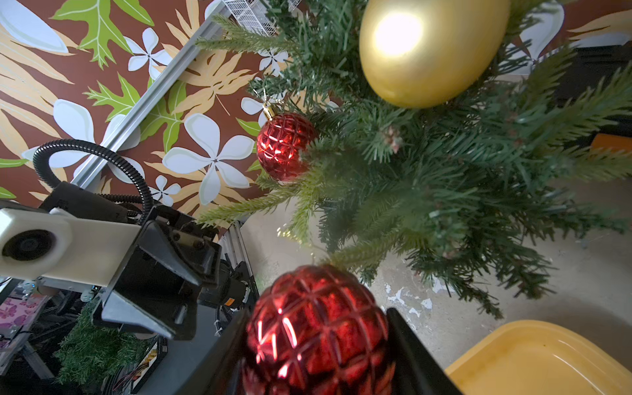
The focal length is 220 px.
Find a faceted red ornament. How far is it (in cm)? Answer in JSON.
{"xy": [317, 329], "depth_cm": 6.6}
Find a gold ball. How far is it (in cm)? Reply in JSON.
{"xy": [429, 43], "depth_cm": 8.4}
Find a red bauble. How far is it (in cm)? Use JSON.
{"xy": [288, 132], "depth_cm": 17.4}
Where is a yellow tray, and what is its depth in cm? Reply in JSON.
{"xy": [532, 358], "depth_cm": 24.5}
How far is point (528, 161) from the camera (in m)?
0.136
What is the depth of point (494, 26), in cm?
8.1
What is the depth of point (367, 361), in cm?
6.5
